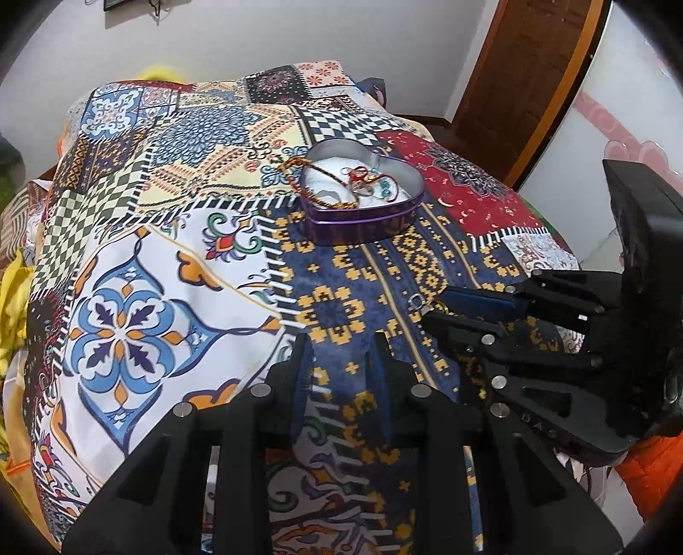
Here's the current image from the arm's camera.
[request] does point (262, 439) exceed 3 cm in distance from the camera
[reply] yep
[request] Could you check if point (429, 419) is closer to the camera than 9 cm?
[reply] yep
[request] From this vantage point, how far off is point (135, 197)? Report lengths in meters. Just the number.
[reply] 0.17
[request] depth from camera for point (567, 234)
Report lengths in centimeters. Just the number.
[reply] 78
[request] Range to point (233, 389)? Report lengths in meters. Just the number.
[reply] 0.11
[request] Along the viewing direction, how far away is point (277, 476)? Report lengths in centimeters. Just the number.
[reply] 8
